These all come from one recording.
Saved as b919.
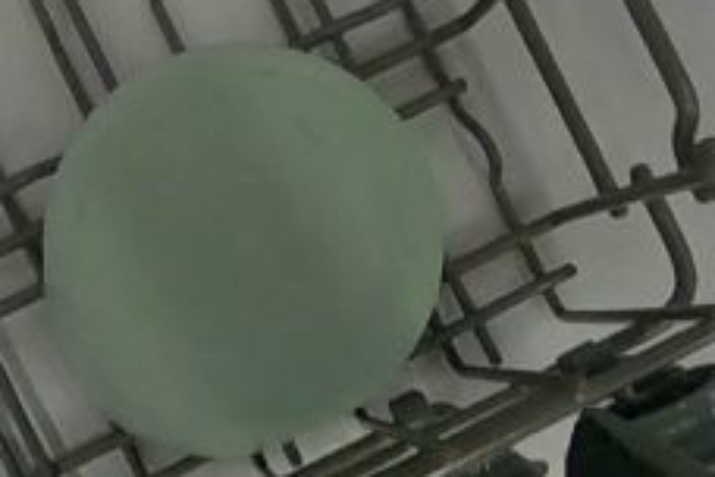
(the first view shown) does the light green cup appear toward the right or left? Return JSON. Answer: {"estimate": "left"}
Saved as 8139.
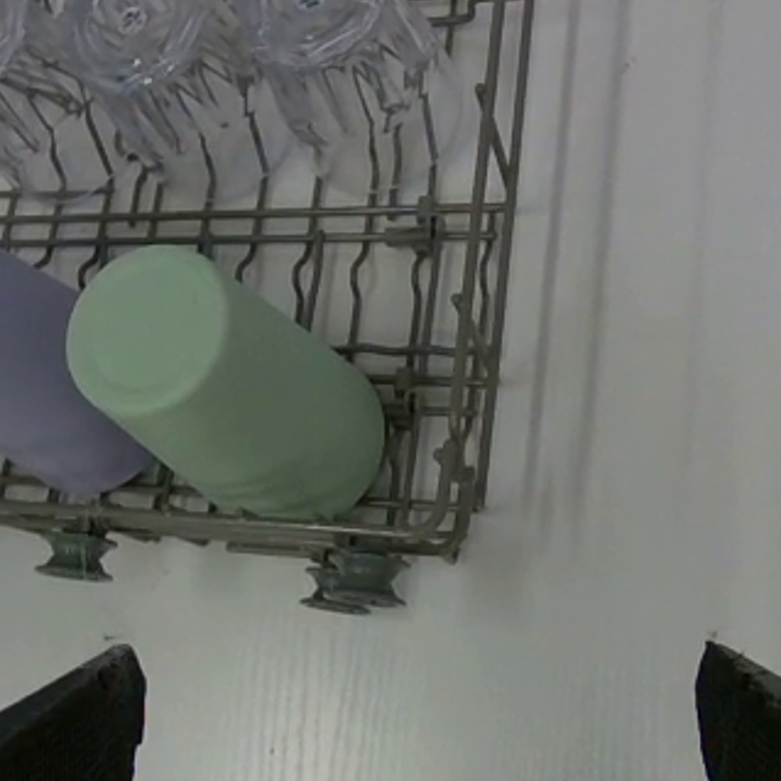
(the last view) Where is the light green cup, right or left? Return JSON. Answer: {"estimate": "left"}
